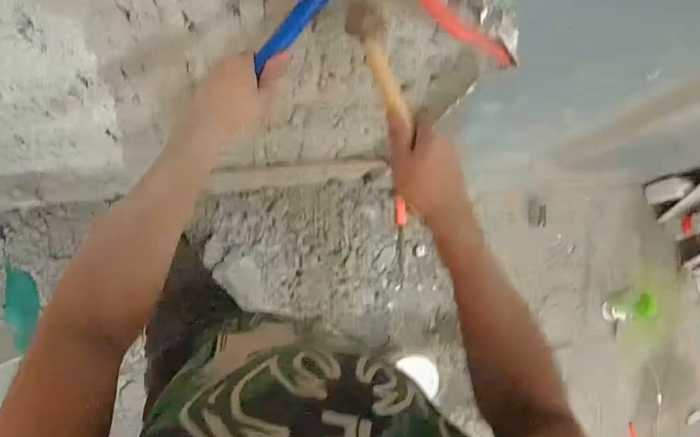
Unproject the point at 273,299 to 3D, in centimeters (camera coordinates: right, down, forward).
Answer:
(-24.5, 26.0, 135.4)

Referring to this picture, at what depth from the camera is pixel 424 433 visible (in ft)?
0.979

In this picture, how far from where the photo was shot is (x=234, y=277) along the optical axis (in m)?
1.309

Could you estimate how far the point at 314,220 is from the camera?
54.42 inches

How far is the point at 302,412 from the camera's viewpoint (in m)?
0.271

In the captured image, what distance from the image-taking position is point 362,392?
12.23 inches

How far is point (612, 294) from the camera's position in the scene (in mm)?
1764

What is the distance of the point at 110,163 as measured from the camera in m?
1.013

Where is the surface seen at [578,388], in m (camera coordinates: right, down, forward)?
(1.077, 0.778, 1.681)

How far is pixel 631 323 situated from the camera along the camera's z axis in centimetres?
174.5

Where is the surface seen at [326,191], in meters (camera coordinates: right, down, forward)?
(-0.075, -0.088, 1.392)

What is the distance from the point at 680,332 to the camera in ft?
5.719
